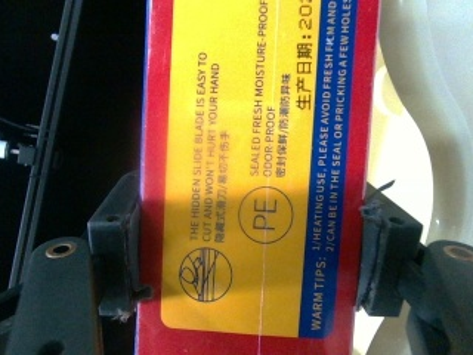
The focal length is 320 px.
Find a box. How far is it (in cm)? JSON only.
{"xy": [260, 64], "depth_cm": 7.4}
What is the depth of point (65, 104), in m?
0.813
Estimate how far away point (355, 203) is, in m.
0.077
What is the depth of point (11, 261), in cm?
83.2
